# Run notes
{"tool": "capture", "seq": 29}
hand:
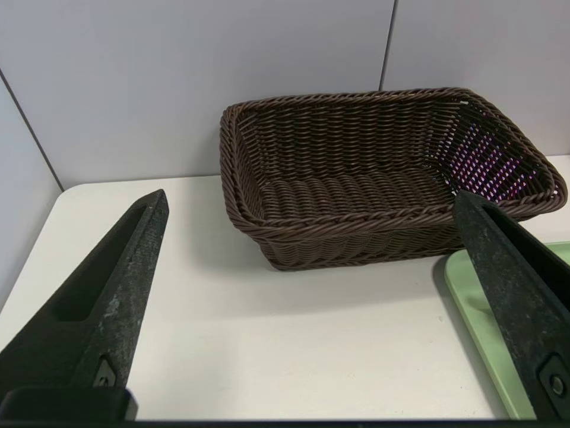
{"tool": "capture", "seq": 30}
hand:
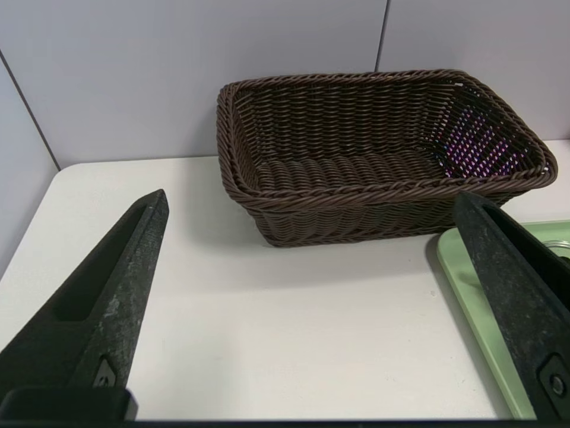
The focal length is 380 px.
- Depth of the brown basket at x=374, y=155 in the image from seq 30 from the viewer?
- ~487 mm.
